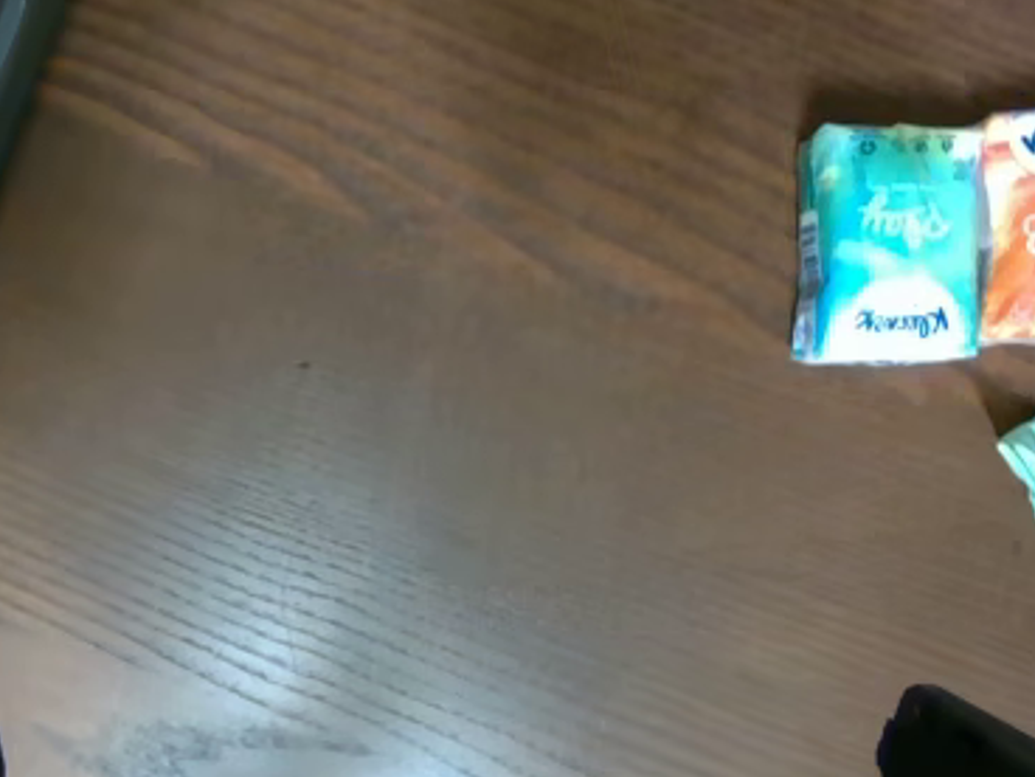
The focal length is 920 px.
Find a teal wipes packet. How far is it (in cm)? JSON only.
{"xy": [890, 190], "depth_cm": 28.2}
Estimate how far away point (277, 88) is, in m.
0.32
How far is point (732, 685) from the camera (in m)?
0.33
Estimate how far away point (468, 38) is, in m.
0.31
